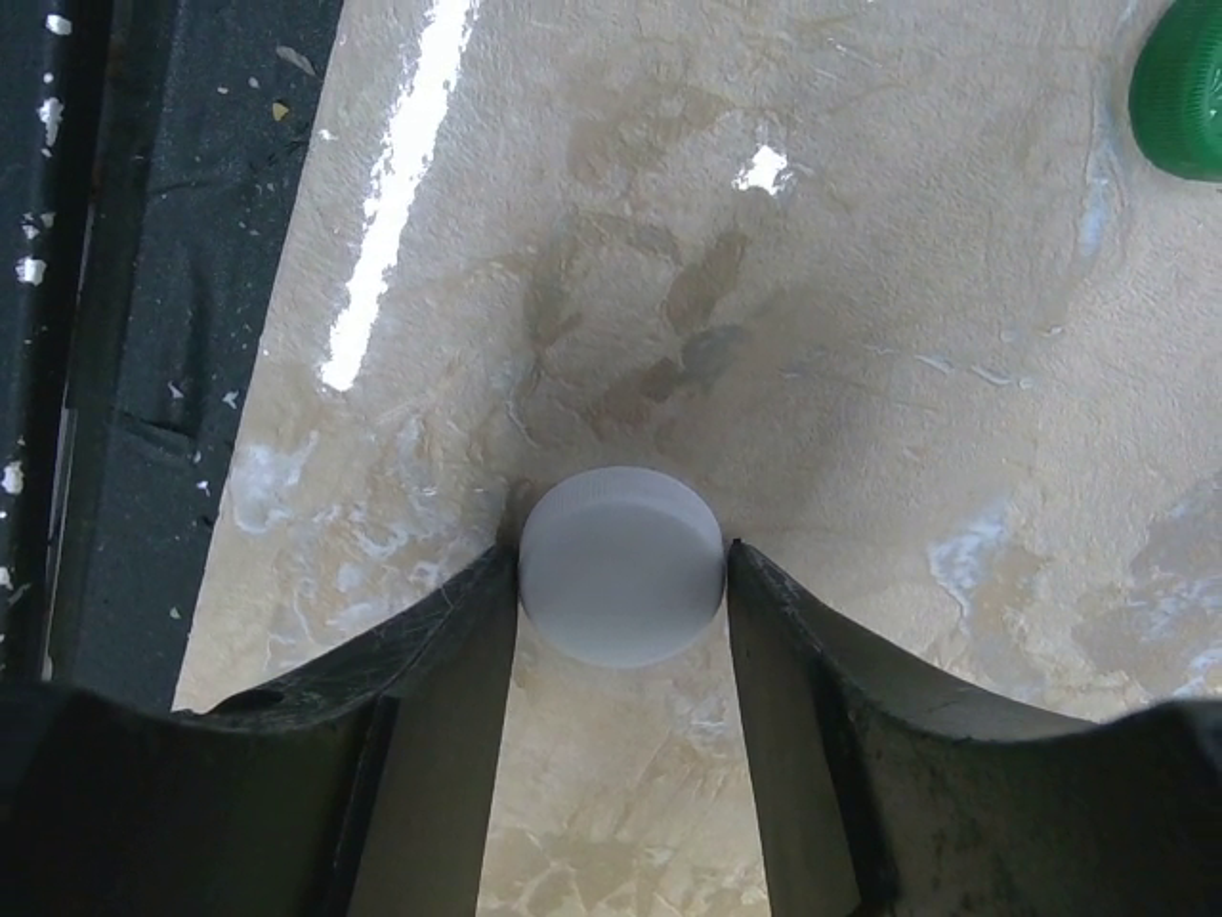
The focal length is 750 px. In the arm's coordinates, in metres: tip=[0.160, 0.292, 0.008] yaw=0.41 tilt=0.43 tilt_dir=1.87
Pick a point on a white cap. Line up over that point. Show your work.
White cap: at (621, 568)
Spot straight below the gripper: (619, 560)
Offset right in the image ≈ 0.000 m
Offset up in the image ≈ 0.005 m
Image right, in the arm's axes = (cos(yaw), sin(yaw)) = (cos(0.41), sin(0.41)) = (0.917, 0.399)
Image up, in the arm's axes = (-sin(yaw), cos(yaw)) = (-0.399, 0.917)
Move = offset right × image right + offset up × image up = 0.000 × (0.917, 0.399) + 0.005 × (-0.399, 0.917) = (-0.002, 0.005) m
New position = tip + move = (0.160, 0.292) + (-0.002, 0.005) = (0.158, 0.297) m
Distance to move = √((-0.002)² + 0.005²) = 0.005 m
Lined up already (within 0.02 m)? 0.005 < 0.02, so yes
